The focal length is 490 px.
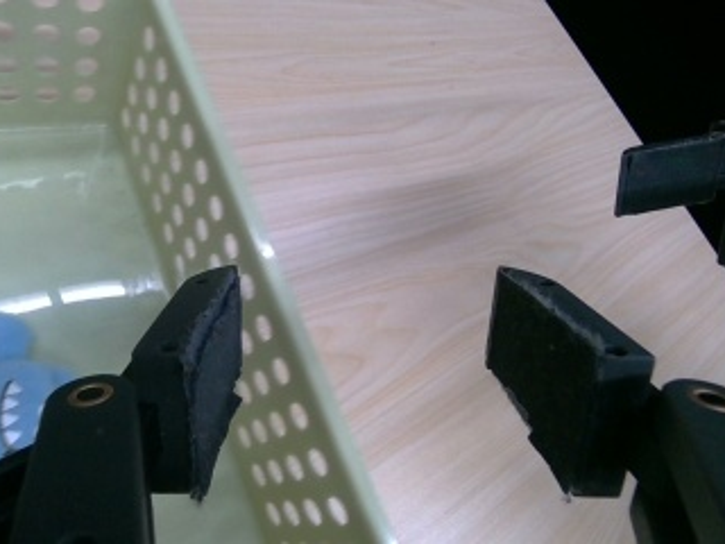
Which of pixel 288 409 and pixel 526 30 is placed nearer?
pixel 288 409

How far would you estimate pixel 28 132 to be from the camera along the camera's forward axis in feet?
0.681

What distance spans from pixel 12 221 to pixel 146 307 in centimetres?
6.5

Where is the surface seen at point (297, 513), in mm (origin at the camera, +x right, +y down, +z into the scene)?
(-22, 83, 167)

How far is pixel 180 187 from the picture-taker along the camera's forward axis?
18.5 centimetres

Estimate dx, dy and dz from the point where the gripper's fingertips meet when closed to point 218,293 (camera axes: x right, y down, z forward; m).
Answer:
(-0.026, -0.004, -0.028)

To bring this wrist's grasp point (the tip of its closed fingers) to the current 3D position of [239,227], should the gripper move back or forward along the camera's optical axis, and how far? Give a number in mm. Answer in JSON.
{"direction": "forward", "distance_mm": 45}

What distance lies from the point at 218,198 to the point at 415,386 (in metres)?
0.155

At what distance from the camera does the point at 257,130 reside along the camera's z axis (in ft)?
0.924

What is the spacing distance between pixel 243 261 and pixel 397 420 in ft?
0.443

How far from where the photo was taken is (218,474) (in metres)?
0.196

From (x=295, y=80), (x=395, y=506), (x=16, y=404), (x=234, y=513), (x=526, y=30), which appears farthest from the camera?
(x=526, y=30)

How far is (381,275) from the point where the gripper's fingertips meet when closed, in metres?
0.173

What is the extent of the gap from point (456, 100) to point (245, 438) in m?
0.315

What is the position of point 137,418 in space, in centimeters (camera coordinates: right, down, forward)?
(-2.8, 1.8, 6.0)

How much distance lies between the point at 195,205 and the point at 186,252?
0.95 inches

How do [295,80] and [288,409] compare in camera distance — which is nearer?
[288,409]

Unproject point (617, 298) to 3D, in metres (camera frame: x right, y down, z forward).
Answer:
(0.199, 0.021, 0.401)

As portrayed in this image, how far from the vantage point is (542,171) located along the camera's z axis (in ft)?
1.380

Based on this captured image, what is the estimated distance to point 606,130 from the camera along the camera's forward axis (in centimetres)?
51.1

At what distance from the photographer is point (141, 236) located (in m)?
0.218

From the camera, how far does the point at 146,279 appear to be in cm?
21.1

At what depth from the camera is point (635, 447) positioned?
73 millimetres

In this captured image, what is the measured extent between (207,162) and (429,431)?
0.178 metres

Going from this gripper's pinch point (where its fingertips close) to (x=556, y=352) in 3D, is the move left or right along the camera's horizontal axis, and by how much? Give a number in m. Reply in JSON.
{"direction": "right", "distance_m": 0.030}

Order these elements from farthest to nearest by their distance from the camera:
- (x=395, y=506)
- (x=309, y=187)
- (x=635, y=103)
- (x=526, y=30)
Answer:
(x=635, y=103)
(x=526, y=30)
(x=309, y=187)
(x=395, y=506)

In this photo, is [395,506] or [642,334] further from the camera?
[642,334]
